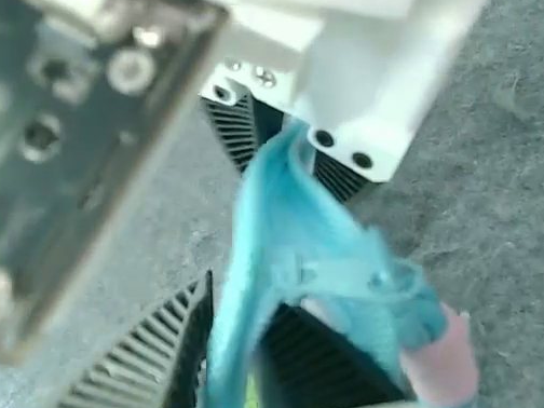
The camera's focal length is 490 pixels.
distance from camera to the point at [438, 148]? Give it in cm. 31.3
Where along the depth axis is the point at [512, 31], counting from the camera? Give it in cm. 34.2
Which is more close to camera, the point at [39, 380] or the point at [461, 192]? point at [461, 192]
